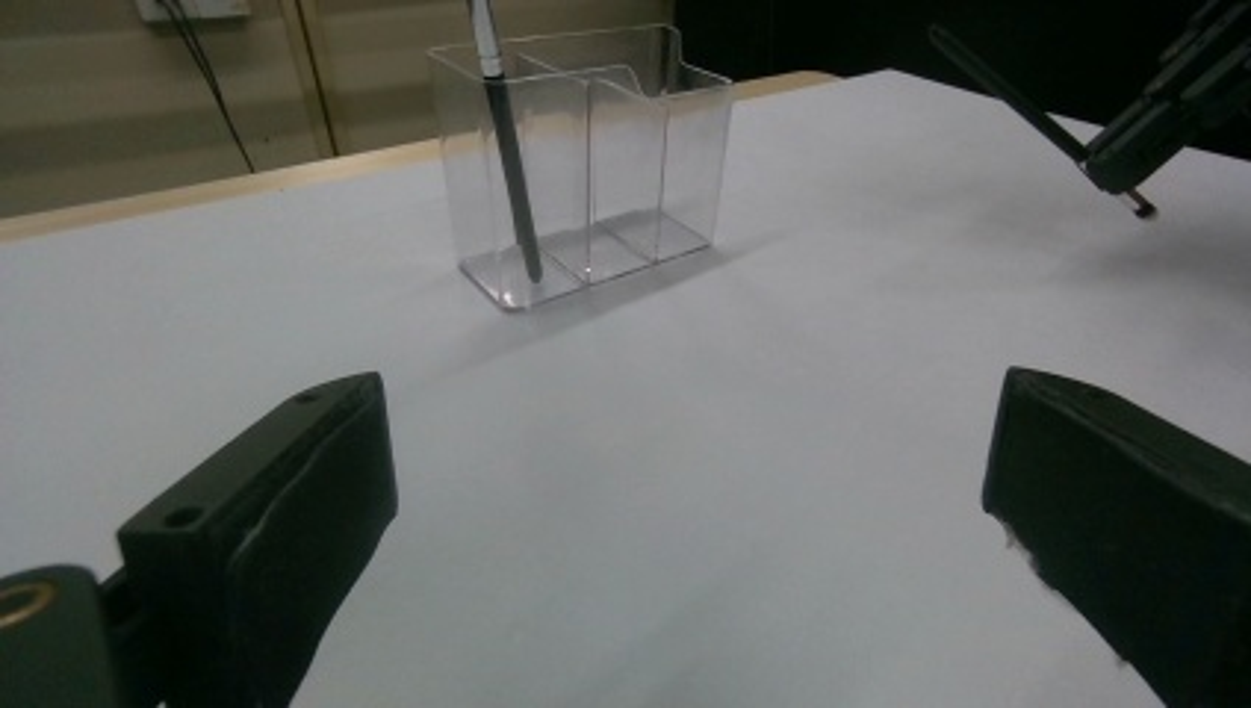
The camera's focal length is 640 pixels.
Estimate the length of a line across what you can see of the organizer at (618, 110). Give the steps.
Actual size ≈ 13.3 cm
Edge pixels: (446, 182), (724, 151)
Apparent size = √((724 − 446)² + (182 − 151)²) = 280 px
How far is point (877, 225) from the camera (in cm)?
37.7
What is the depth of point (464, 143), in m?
0.259
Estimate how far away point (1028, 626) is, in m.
0.178
